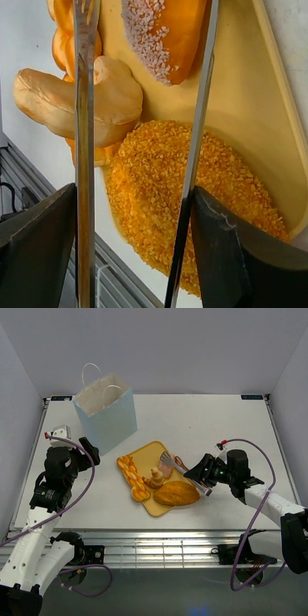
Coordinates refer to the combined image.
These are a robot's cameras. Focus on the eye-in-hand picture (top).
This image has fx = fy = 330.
Is the robot's tool lined up with the yellow tray at (x=281, y=134), allowing 0.039 m of error? (Y/N)

N

Along the approach direction, how far is the yellow tray at (x=281, y=134) past the fingertips?

For the fingertips to be even with the yellow tray at (x=281, y=134), the arm must advance 0.045 m.

